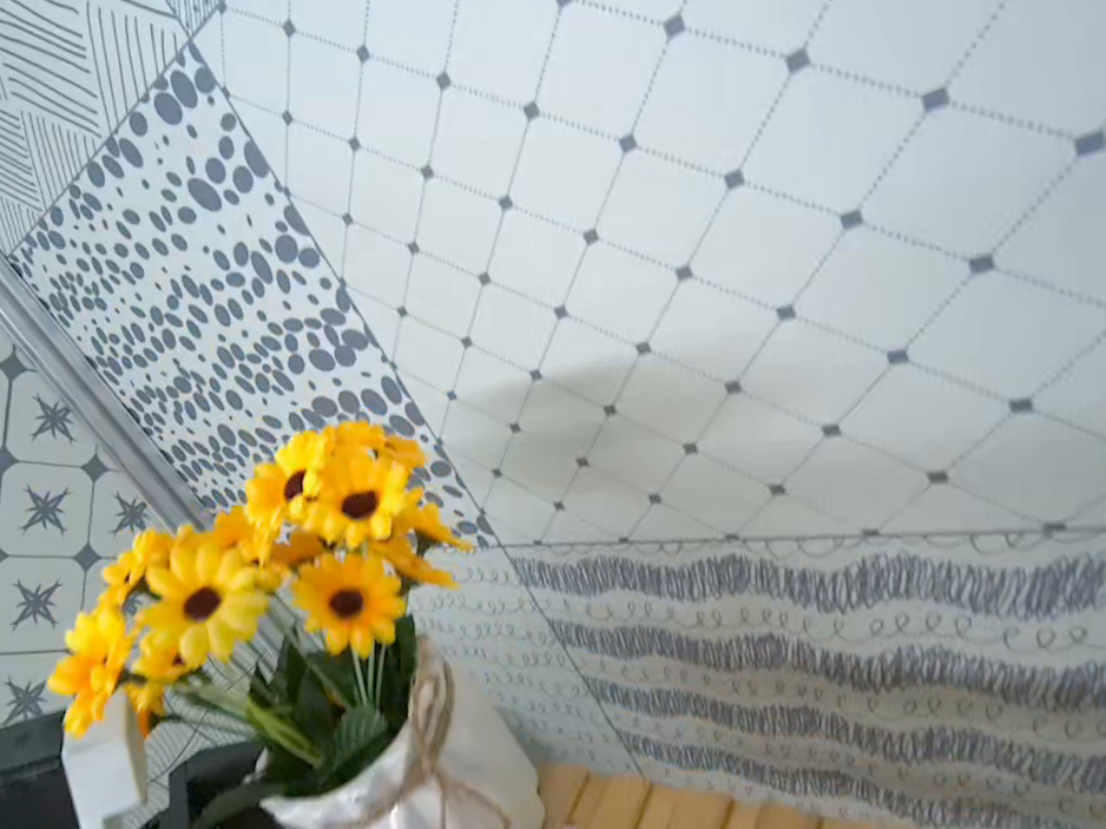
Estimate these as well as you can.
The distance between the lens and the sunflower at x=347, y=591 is 261 mm.
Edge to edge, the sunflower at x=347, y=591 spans 32 mm.
